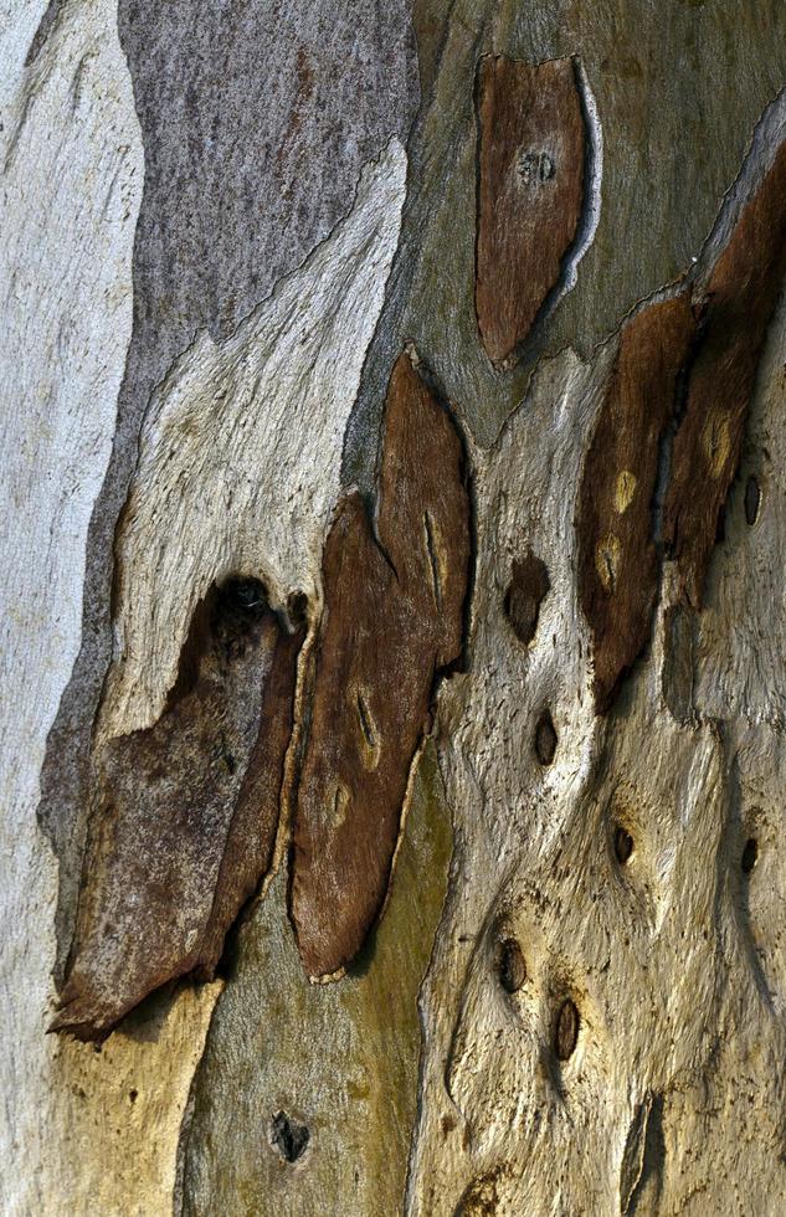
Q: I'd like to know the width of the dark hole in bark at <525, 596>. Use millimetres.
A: approx. 12 millimetres
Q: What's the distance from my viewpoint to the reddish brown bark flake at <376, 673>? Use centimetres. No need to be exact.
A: approx. 54 centimetres
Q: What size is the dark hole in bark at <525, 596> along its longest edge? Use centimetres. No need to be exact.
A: approx. 3 centimetres
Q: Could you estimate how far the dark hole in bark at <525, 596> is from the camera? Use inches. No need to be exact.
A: approx. 22 inches
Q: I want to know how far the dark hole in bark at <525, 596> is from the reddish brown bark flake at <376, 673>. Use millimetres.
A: approx. 56 millimetres
